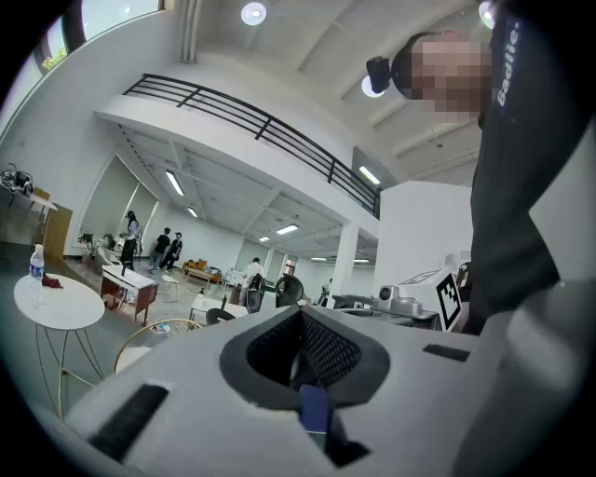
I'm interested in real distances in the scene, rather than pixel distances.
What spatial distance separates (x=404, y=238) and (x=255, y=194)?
10.727 feet

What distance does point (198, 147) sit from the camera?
4.913ft

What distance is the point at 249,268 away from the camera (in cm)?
321.7

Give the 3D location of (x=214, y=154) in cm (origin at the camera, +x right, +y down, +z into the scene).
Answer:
(-114.4, -114.2, 159.5)

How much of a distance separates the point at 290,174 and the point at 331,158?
4.294 ft

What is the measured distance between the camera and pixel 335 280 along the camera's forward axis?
2.303 meters

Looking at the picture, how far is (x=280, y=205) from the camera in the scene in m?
3.221

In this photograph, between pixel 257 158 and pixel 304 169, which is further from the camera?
pixel 304 169

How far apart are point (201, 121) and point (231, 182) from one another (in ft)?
4.524

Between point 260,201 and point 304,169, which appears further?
point 260,201

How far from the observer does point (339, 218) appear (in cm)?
250.2

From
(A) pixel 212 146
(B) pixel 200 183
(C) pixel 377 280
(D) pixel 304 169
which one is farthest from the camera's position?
(B) pixel 200 183

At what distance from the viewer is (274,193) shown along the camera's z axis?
258.5 centimetres

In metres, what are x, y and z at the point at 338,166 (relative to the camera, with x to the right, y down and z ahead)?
(0.888, -1.568, 2.838)

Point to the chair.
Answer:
[154,334]

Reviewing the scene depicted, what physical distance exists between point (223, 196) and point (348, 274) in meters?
3.609

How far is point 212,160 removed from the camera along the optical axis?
6.896 ft

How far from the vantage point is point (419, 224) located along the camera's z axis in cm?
221.5
